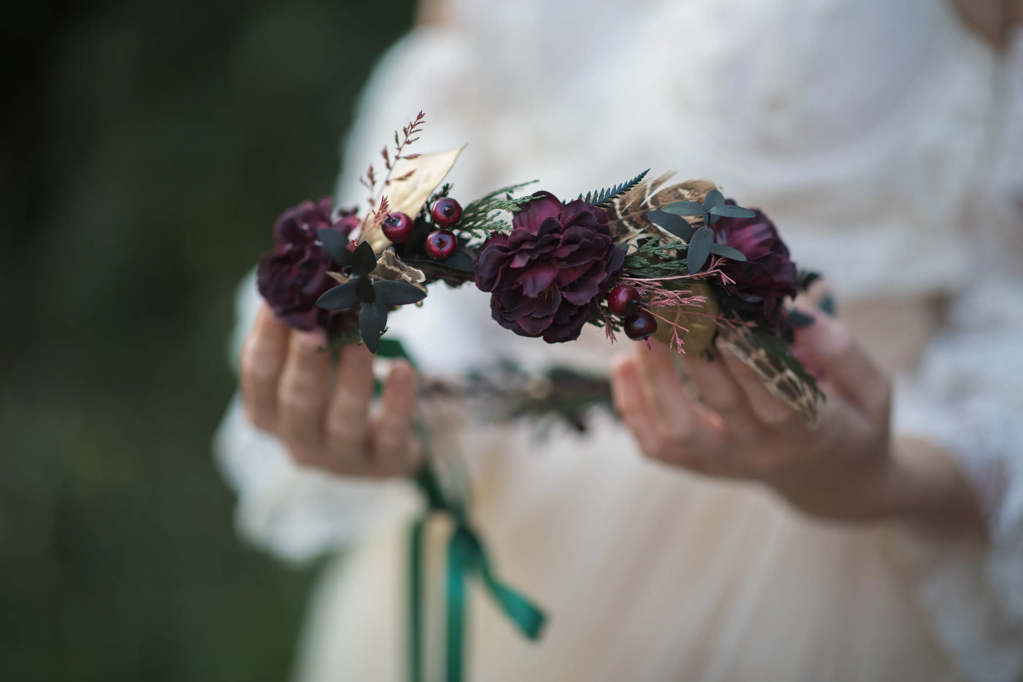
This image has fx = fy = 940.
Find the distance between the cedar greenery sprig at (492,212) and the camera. 36.8cm
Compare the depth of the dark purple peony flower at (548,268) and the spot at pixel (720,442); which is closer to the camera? The dark purple peony flower at (548,268)
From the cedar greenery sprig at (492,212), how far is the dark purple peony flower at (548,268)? 4.9cm
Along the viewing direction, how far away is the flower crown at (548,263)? 33.2cm
